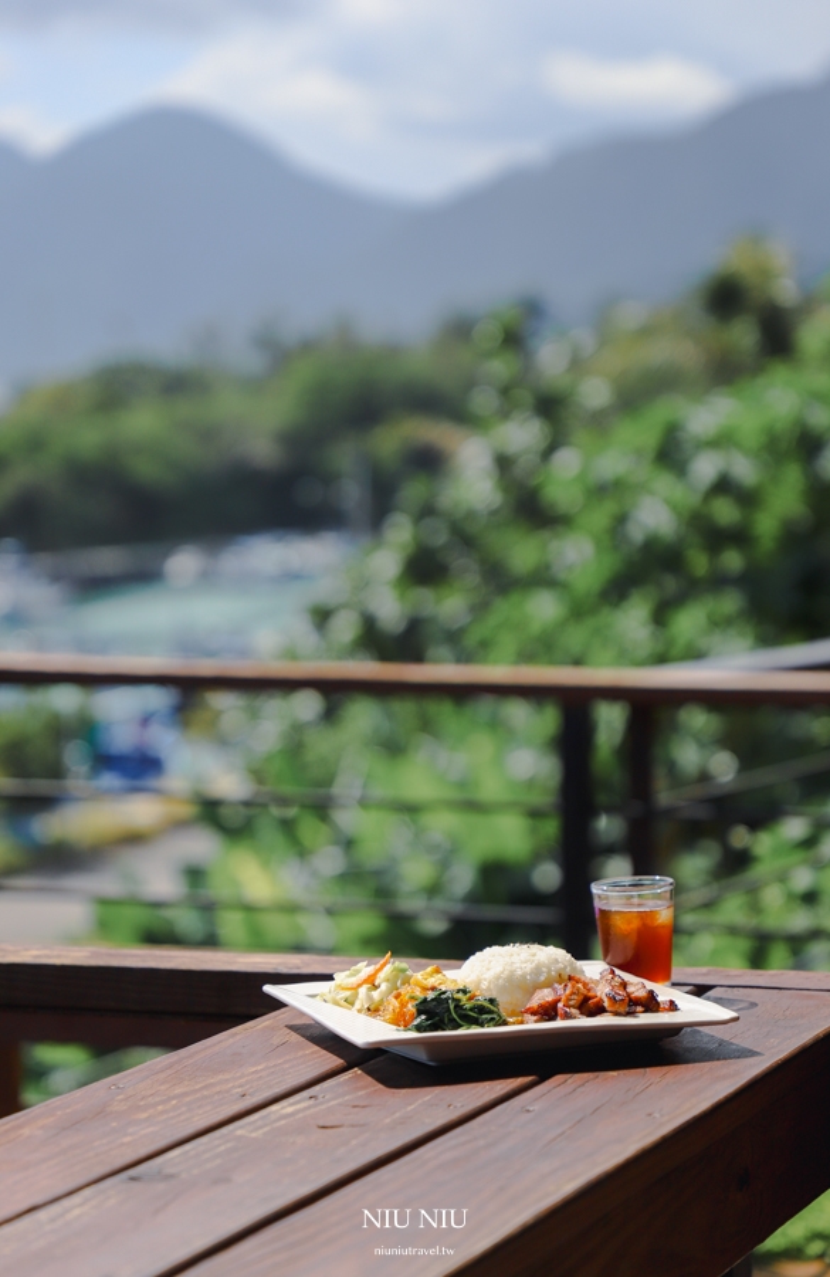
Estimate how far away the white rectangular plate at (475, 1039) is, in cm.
264.2
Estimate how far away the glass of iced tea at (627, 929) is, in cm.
283.6
